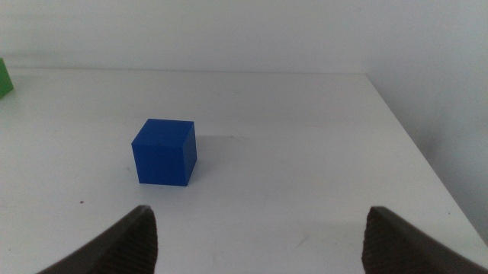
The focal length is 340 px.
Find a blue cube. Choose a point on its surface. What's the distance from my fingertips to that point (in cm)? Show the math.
Where the fingertips would meet: pixel (260, 231), depth ≈ 11.9 cm
Blue cube: pixel (163, 143), depth ≈ 33.6 cm
Forward = object depth - fingertip depth = 33.6 - 11.9 = 21.7 cm
Right of the fingertips ≈ -8.1 cm
Down from the fingertips ≈ -2.7 cm
Distance = √(forward² + right² + down²) = √(21.7² + (-8.1)² + (-2.7)²) = 23.3 cm
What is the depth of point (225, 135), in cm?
44.8
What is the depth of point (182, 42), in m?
0.614
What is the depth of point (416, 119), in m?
0.675
